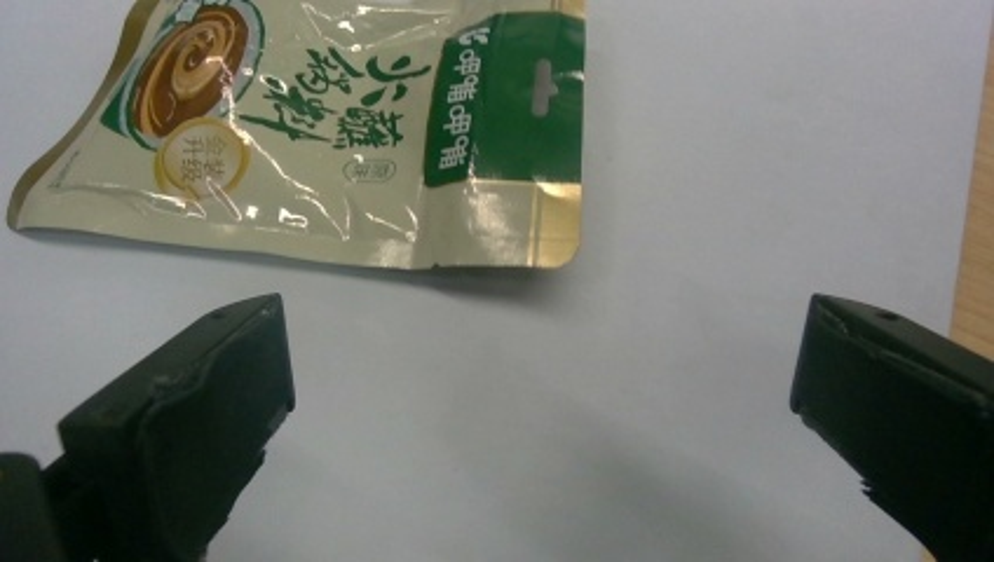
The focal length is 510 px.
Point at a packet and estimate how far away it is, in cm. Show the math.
Position in the image: (341, 132)
Endpoints: (69, 134), (580, 134)
Size in pixels = 580 − 69 = 511 px
True size ≈ 17.6 cm
Distance = focal length × true size ÷ size in pixels = 510 × 17.6 ÷ 511 = 17.6 cm
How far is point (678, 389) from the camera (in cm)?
15.1
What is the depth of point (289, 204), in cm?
16.4
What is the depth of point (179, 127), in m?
0.17
